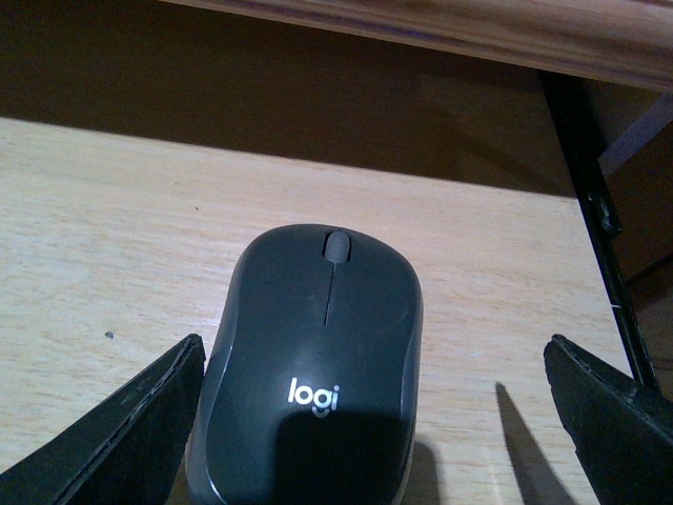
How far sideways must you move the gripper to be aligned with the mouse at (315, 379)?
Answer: 1.2 cm left
